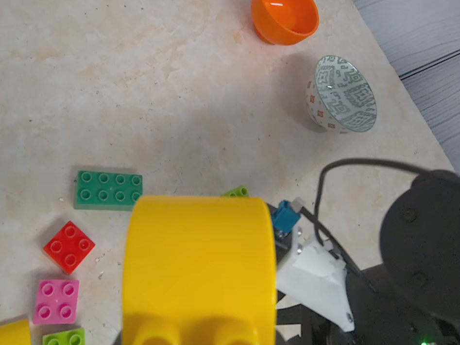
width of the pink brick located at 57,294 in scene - 0.03 m
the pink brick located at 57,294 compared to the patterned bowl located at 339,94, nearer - the pink brick
